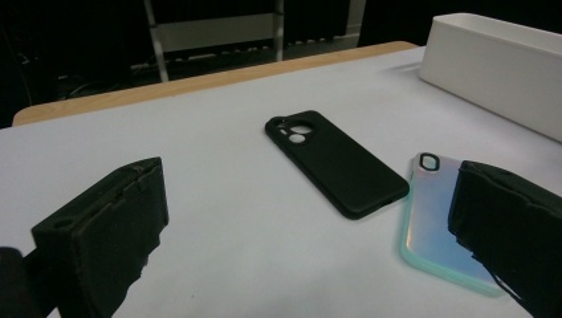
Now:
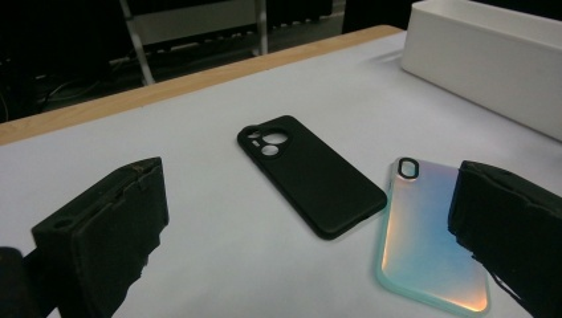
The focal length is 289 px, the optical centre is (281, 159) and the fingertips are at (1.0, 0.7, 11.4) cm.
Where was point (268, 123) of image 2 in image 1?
[295, 116]
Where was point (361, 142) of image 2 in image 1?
[382, 138]
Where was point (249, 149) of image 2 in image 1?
[277, 136]
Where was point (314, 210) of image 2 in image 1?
[341, 192]
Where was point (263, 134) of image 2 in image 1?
[289, 125]
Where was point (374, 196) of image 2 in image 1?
[397, 184]
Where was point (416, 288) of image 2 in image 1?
[440, 264]
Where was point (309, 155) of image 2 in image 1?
[334, 145]
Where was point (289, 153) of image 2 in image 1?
[315, 141]
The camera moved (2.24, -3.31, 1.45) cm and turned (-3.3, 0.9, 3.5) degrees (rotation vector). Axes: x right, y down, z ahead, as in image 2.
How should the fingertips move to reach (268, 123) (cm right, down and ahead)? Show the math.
In image 1: (295, 116)
Lens distortion: small
Corrected for the turn = (295, 116) rotated by (3.3, -0.9, -3.5) degrees = (287, 98)
Shift in y = 98 − 123 = -25 px
Pixels from centre = 98 − 159 = -61 px
Depth = (focal length × move down − pixels from centre × move ahead) / shift = (289 × (-3.31) − (-61) × 1.45) / (-25) = (-956.59 − (-88.45)) / (-25) = -868.14 / (-25) = 34.7 cm
Right of the camera = (x − centre x) × depth / focal length = (268 − 281) × 34.7 / 289 = -1.6 cm
Down from the camera = (y − centre y) × depth / focal length = (123 − 159) × 34.7 / 289 = -4.3 cm
From the fingertips = (right, down, depth) − fingertips = (-1.6, -4.3, 34.7) − (1.0, 0.7, 11.4) = (-2.6, -5.0, 23.3) cm
Is that point where the fingertips would close? no
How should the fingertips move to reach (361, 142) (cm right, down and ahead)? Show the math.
In image 1: (382, 138)
Lens distortion: small
Corrected for the turn = (382, 138) rotated by (3.3, -0.9, -3.5) degrees = (376, 115)
Shift in y = 115 − 142 = -27 px
Pixels from centre = 115 − 159 = -44 px
Depth = (focal length × move down − pixels from centre × move ahead) / shift = (289 × (-3.31) − (-44) × 1.45) / (-27) = (-956.59 − (-63.8)) / (-27) = -892.79 / (-27) = 33.1 cm
Right of the camera = (x − centre x) × depth / focal length = (361 − 281) × 33.1 / 289 = 9.2 cm
Down from the camera = (y − centre y) × depth / focal length = (142 − 159) × 33.1 / 289 = -1.9 cm
From the fingertips = (right, down, depth) − fingertips = (9.2, -1.9, 33.1) − (1.0, 0.7, 11.4) = (8.2, -2.6, 21.7) cm
Is that point where the fingertips would close? no
